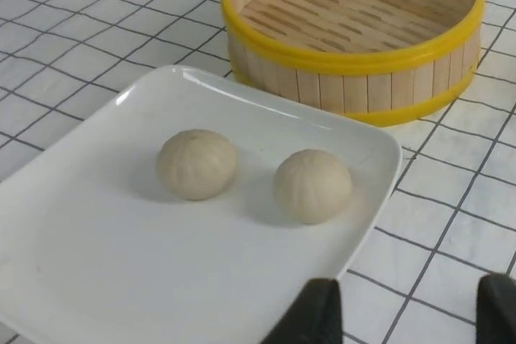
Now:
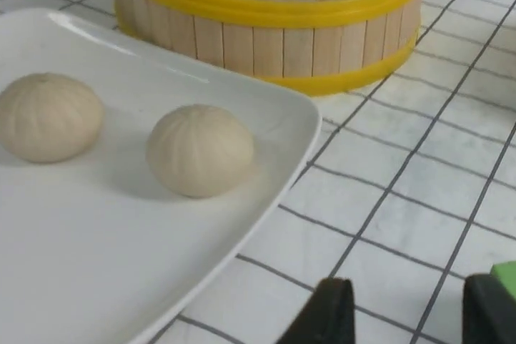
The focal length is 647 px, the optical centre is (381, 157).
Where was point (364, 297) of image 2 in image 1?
[444, 301]
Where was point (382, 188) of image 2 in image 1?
[453, 207]
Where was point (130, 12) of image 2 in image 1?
[244, 64]
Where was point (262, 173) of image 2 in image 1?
[358, 200]
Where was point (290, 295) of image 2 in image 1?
[388, 301]
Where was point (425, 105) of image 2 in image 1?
[486, 127]
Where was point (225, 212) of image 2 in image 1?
[333, 234]
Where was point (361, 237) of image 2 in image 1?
[437, 250]
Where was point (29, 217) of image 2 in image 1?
[193, 244]
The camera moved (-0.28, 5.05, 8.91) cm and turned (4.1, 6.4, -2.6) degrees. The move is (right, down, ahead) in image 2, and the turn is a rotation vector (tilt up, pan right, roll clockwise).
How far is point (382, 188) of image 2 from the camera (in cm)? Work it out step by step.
Same point in image 1: (453, 207)
Lens distortion: small
Corrected for the turn = (453, 207) rotated by (-4.1, -6.4, 2.6) degrees = (377, 255)
Parallax in y = 255 - 188 = 67 px
Pixels from centre = 255 - 157 = 98 px
Depth = (focal length * move down - pixels from centre * move ahead) / parallax = (647 * 5.05 - 98 * 8.91) / 67 = (3267.35 - 873.18) / 67 = 2394.17 / 67 = 35.7 cm
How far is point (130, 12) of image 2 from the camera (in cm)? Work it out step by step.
Same point in image 1: (244, 64)
Lens distortion: small
Corrected for the turn = (244, 64) rotated by (-4.1, -6.4, 2.6) degrees = (171, 101)
Parallax in y = 101 - 12 = 89 px
Pixels from centre = 101 - 157 = -56 px
Depth = (focal length * move down - pixels from centre * move ahead) / parallax = (647 * 5.05 - (-56) * 8.91) / 89 = (3267.35 - (-498.96)) / 89 = 3766.31 / 89 = 42.3 cm
